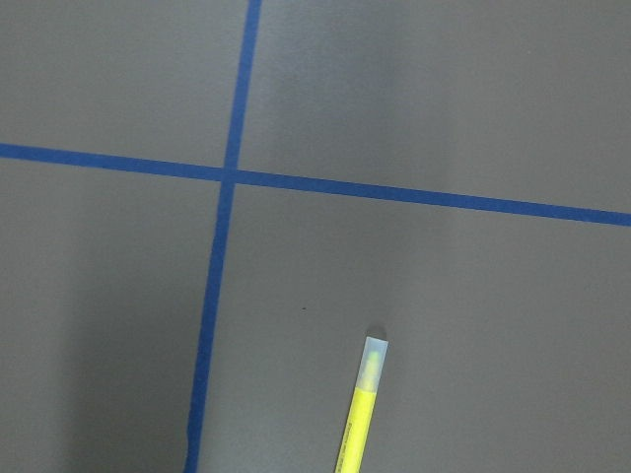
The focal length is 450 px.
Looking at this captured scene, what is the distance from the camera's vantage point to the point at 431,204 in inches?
13.52

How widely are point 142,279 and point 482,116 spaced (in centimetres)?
28.3

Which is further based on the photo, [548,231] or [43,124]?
[548,231]

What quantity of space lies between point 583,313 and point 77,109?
40.5 cm

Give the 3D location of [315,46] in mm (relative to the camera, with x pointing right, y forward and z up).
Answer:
(-1, 349, 144)

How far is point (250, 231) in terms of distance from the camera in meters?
0.33

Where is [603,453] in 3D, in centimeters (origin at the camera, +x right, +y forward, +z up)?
(21.2, 33.3, -16.1)

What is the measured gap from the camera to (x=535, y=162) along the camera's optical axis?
354 mm

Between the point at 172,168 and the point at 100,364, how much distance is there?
0.476 feet

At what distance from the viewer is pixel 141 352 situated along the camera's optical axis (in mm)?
315

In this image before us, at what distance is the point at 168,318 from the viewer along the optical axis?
1.047ft

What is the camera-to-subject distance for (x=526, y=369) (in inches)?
13.21

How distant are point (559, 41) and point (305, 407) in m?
0.35

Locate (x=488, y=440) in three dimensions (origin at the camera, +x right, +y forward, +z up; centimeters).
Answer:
(12.5, 32.7, -14.9)

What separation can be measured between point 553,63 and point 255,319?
30.8 centimetres

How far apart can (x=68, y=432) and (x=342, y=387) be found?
7.41 inches

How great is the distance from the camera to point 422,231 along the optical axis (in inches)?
13.41

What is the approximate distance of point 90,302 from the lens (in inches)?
12.46

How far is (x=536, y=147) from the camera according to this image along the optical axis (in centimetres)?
35.5

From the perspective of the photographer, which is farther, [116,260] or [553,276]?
[553,276]

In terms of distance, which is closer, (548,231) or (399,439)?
(399,439)
